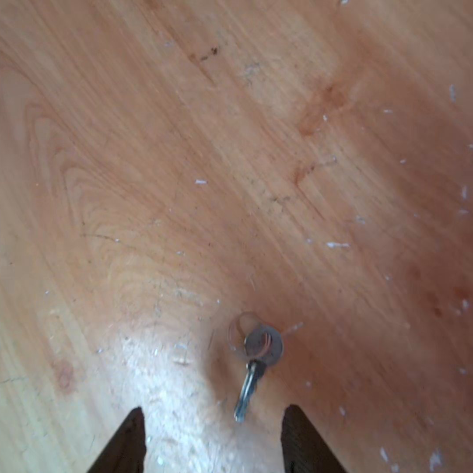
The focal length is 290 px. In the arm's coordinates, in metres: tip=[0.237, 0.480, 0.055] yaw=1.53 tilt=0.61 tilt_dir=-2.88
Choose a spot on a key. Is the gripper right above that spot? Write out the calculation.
Key: pixel (252, 363)
Spot straight below the gripper: (229, 386)
Gap right in the picture ~ 0.010 m
Gap up in the picture ~ 0.009 m
Picture right, in the arm's axes = (cos(yaw), sin(yaw)) = (cos(1.53), sin(1.53)) = (0.041, 0.999)
Picture up, in the arm's axes = (-sin(yaw), cos(yaw)) = (-0.999, 0.041)
Move = gap right * picture right + gap up * picture up = 0.010 * (0.041, 0.999) + 0.009 * (-0.999, 0.041) = (-0.009, 0.010) m
New position = tip + move = (0.237, 0.480) + (-0.009, 0.010) = (0.228, 0.490) m
Length of the move = sqrt((-0.009)**2 + 0.010**2) = 0.013 m
Lined up (within 0.02 m)? 0.013 < 0.02, so yes
